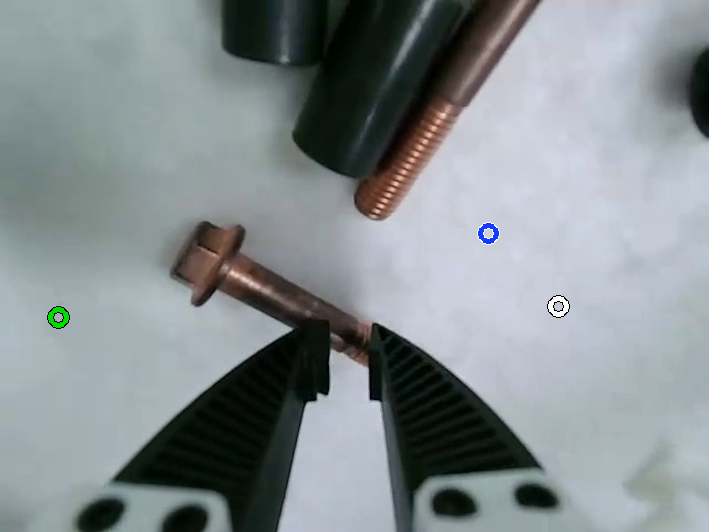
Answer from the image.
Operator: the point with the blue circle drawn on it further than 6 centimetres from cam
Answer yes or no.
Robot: yes
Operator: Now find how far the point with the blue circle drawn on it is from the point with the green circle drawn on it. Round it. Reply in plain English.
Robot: roughly 12 centimetres
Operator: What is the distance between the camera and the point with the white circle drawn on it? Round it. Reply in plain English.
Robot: The point with the white circle drawn on it sits about 13 centimetres away.
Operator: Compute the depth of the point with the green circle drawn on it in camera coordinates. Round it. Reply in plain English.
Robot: Somewhere near 14 centimetres.
